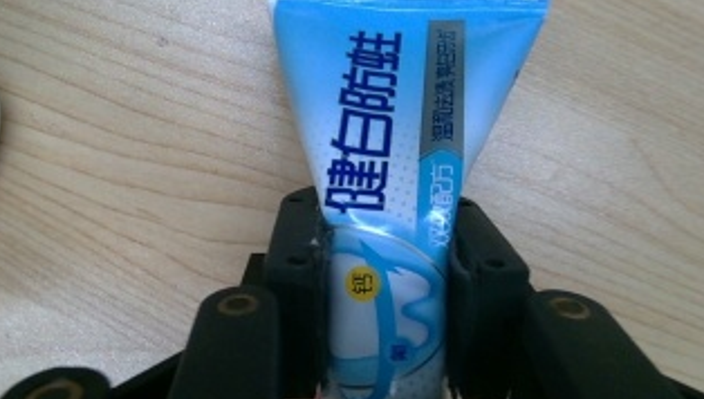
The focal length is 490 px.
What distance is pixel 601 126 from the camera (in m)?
0.132

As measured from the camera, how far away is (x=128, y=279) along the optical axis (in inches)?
4.58

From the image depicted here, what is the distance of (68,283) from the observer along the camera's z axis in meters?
0.115

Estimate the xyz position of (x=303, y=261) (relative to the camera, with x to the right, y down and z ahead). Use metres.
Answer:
(-0.008, 0.010, 0.078)

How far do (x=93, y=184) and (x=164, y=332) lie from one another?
1.59 inches

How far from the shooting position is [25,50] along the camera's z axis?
11.8 centimetres

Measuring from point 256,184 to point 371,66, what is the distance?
49 mm

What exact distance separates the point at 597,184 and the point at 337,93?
82mm

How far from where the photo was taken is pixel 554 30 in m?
0.133

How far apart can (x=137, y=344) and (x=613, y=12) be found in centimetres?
15.1

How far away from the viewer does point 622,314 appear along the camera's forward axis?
12.9 cm

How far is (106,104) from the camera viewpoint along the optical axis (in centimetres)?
11.9

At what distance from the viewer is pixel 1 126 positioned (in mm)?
116

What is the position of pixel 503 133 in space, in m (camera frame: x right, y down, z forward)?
(0.039, -0.017, 0.129)

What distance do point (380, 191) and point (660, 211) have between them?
91 millimetres

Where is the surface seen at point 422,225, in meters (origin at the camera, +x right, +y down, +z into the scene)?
(0.012, 0.004, 0.085)

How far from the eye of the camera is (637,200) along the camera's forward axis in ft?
0.431

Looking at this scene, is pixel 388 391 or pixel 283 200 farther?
pixel 283 200

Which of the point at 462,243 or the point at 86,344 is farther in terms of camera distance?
the point at 86,344

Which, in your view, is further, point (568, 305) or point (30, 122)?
point (30, 122)

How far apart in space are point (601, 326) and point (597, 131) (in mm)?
78
